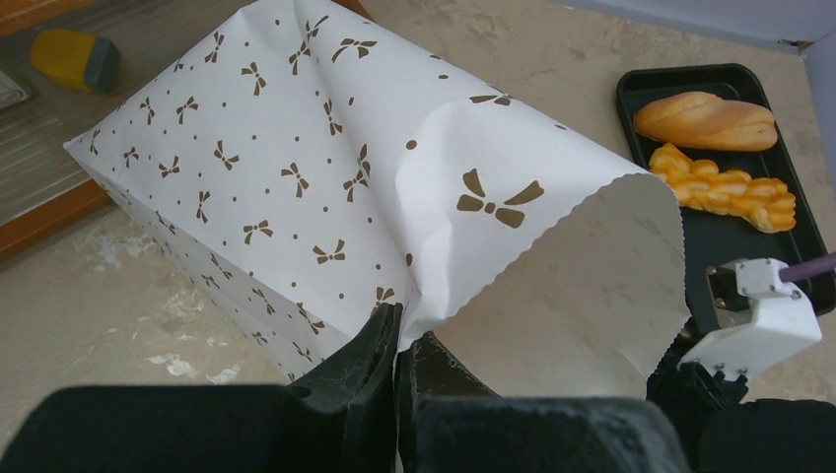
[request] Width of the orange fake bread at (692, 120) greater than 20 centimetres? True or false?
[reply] False.
